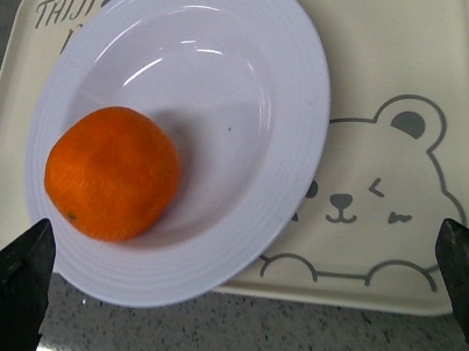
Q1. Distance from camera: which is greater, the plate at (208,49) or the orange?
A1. the plate

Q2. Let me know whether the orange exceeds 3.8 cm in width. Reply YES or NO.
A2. YES

